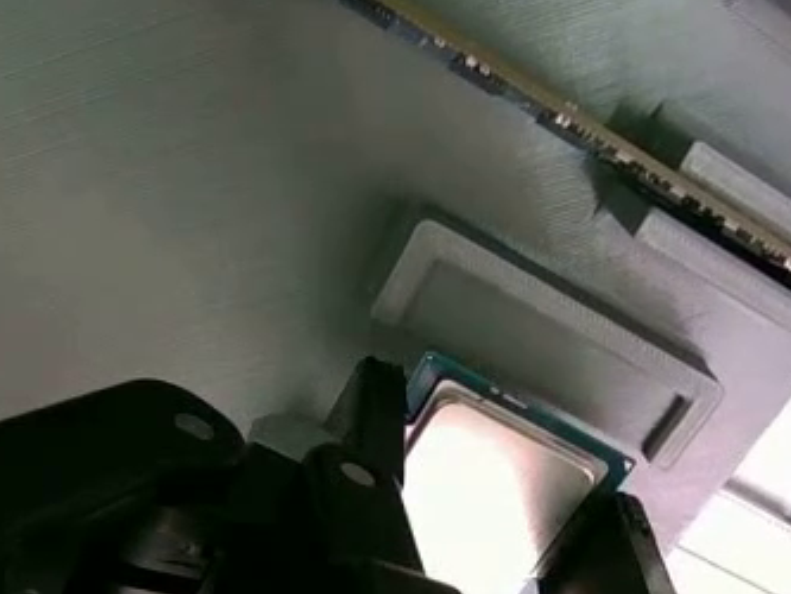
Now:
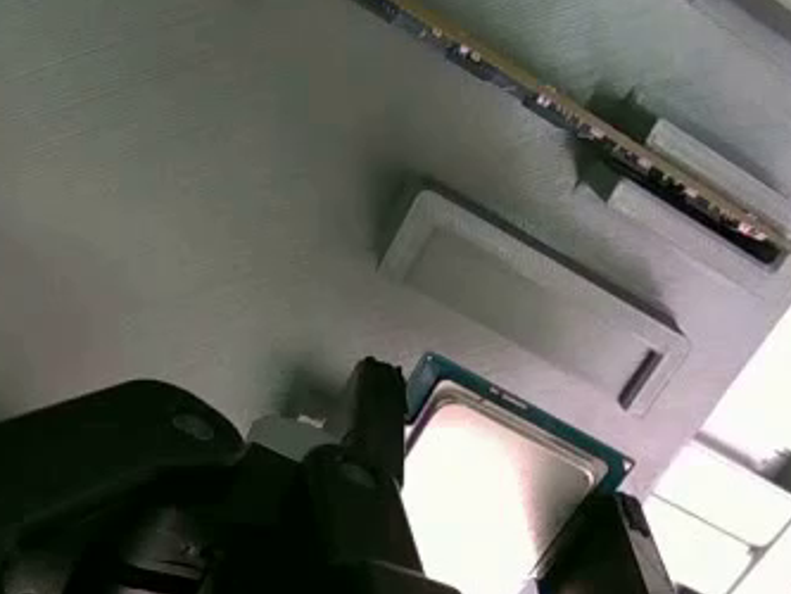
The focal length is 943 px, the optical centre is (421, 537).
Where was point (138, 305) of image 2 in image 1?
[106, 344]
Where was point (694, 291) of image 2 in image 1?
[729, 330]
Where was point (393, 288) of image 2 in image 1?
[389, 324]
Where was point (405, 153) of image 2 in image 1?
[403, 176]
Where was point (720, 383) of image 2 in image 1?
[755, 428]
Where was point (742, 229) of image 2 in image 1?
[788, 265]
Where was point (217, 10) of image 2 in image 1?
[189, 15]
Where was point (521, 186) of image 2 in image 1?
[534, 213]
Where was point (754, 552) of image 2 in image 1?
out of view
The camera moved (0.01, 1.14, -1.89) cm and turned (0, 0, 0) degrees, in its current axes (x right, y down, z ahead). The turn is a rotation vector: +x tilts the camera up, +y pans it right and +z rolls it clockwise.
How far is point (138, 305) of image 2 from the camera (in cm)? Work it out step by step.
In image 1: (106, 344)
Lens distortion: small
With the camera's turn undone = (106, 344) rotated by (0, 0, 0) degrees = (106, 344)
Disparity in y = 344 - 305 = 39 px
Pixels from centre = 344 - 537 = -193 px
Depth = (focal length * move down - pixels from centre * move ahead) / disparity = (943 * 1.14 - (-193) * (-1.89)) / 39 = (1075.02 - 364.77) / 39 = 710.25 / 39 = 18.2 cm
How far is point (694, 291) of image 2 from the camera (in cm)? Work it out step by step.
In image 1: (729, 330)
Lens distortion: small
With the camera's turn undone = (729, 330) rotated by (0, 0, 0) degrees = (729, 330)
Disparity in y = 330 - 291 = 39 px
Pixels from centre = 330 - 537 = -207 px
Depth = (focal length * move down - pixels from centre * move ahead) / disparity = (943 * 1.14 - (-207) * (-1.89)) / 39 = (1075.02 - 391.23) / 39 = 683.79 / 39 = 17.5 cm
